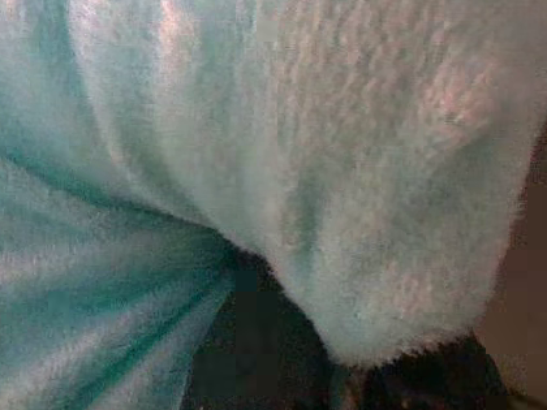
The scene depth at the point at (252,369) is 63 mm.
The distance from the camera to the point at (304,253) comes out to 61 mm.
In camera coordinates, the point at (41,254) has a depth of 85 mm.
